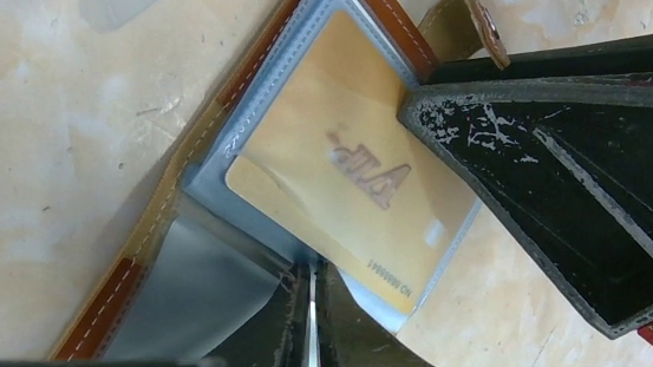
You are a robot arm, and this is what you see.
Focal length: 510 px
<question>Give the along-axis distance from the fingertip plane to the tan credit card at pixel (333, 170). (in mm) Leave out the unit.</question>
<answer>16</answer>
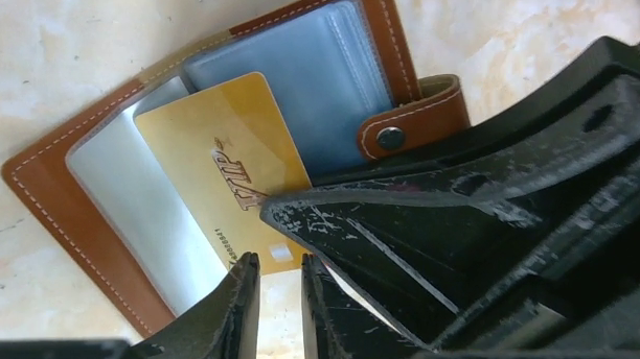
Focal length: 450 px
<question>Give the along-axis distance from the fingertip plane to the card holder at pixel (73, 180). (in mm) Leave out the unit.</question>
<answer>30</answer>
